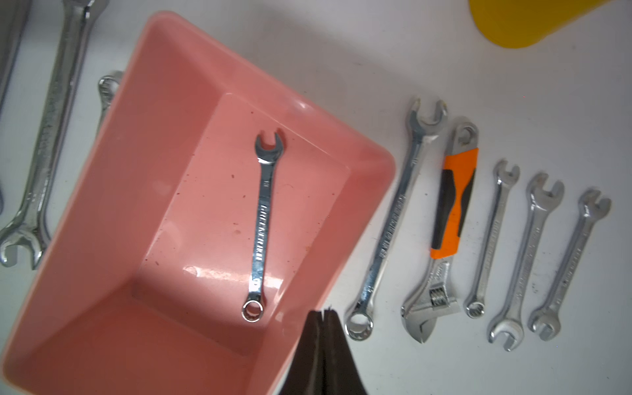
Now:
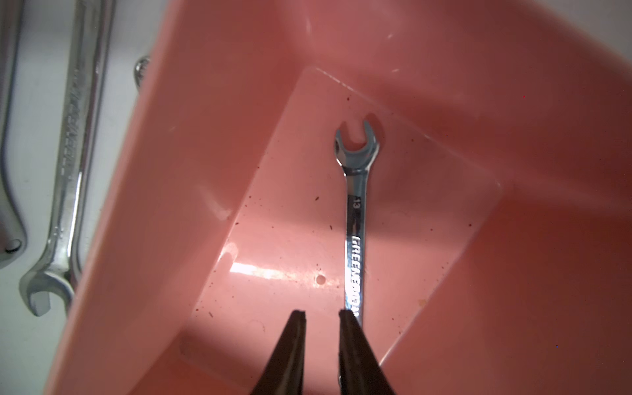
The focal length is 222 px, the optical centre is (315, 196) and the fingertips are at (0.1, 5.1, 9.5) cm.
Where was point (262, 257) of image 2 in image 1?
[195, 218]
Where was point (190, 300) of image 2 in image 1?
[140, 252]
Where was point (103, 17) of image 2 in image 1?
[79, 50]
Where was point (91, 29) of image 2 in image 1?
[69, 56]
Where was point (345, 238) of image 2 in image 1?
[257, 206]
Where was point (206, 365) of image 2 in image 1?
[151, 305]
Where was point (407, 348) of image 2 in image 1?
[298, 283]
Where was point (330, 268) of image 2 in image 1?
[244, 226]
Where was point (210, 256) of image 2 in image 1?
[156, 219]
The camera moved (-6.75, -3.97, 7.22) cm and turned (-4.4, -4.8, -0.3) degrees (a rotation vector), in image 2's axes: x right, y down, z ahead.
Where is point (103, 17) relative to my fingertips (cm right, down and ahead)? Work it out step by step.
Same point in image 1: (79, 50)
Lens distortion: small, but non-square pixels can throw off triangulation
Depth by eye ≈ 12.6 cm
Right of the camera ≈ -12.1 cm
Down from the camera ≈ -9.6 cm
From the fingertips = (right, down, depth) − fingertips = (-12.1, -9.6, 12.6) − (0.1, 5.1, 9.5) = (-12.2, -14.7, 3.1) cm
Between the fingers? no
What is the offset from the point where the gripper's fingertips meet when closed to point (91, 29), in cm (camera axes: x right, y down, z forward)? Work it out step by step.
Same point in image 1: (69, 56)
Lens distortion: small, but non-square pixels can throw off triangulation
Depth by eye ≈ 12.7 cm
Right of the camera ≈ -12.9 cm
Down from the camera ≈ -9.0 cm
From the fingertips = (right, down, depth) − fingertips = (-12.9, -9.0, 12.7) − (0.1, 5.1, 9.5) = (-13.0, -14.1, 3.2) cm
Between the fingers? no
